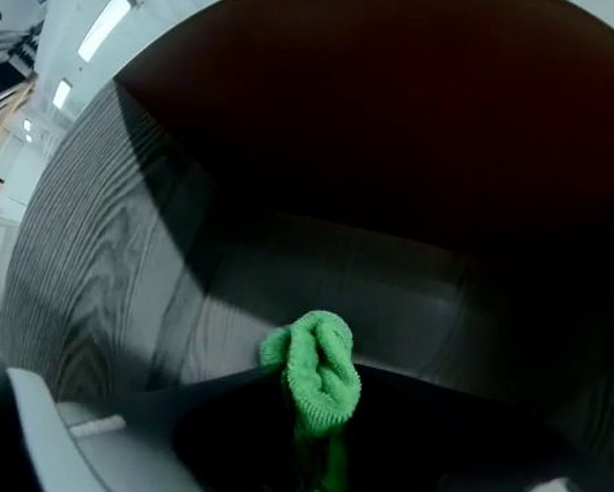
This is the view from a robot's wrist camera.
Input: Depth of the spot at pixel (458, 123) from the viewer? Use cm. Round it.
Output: roughly 5 centimeters
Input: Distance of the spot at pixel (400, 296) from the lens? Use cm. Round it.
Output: roughly 12 centimeters
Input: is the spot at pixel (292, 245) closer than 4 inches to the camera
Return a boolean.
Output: false
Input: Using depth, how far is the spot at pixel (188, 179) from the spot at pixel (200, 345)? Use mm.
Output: roughly 127 millimeters
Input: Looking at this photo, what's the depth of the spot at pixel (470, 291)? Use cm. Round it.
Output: roughly 11 centimeters
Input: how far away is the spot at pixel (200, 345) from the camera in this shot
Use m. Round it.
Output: roughly 0.15 meters
